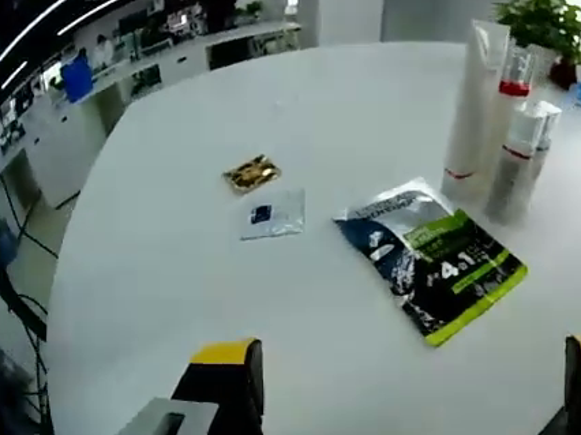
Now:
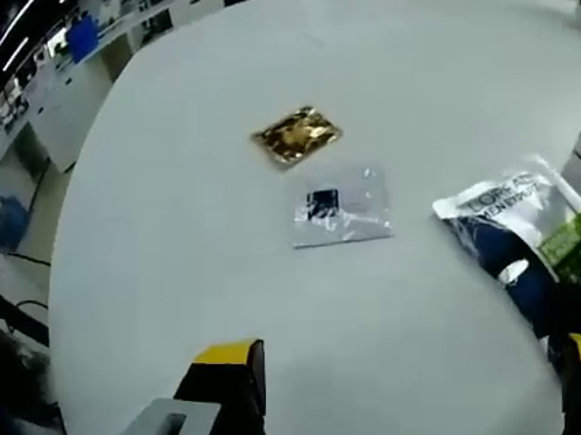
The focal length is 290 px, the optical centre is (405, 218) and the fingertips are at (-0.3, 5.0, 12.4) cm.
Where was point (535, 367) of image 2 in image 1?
[402, 329]
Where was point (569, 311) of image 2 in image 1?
[428, 280]
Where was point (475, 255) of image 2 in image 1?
[355, 243]
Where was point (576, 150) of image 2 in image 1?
[445, 167]
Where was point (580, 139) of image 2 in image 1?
[446, 158]
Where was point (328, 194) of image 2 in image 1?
[264, 208]
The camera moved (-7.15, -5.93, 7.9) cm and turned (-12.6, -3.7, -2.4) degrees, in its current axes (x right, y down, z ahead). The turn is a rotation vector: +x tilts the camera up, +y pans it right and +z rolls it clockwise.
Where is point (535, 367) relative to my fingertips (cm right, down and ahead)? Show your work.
Same point in image 1: (402, 329)
Lens distortion: too large to triangulate
Estimated depth ≈ 13.7 cm
Right of the camera ≈ 7.4 cm
Down from the camera ≈ 8.5 cm
Offset = (right, down, depth) − fingertips = (7.4, 8.5, 13.7) − (-0.3, 5.0, 12.4) = (7.7, 3.5, 1.3) cm
Would the fingertips close on that exact spot? no
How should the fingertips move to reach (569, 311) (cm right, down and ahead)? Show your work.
Same point in image 1: (428, 280)
Lens distortion: too large to triangulate
Estimated depth ≈ 15.4 cm
Right of the camera ≈ 10.3 cm
Down from the camera ≈ 5.9 cm
Offset = (right, down, depth) − fingertips = (10.3, 5.9, 15.4) − (-0.3, 5.0, 12.4) = (10.6, 0.9, 3.0) cm
Would the fingertips close on that exact spot? no
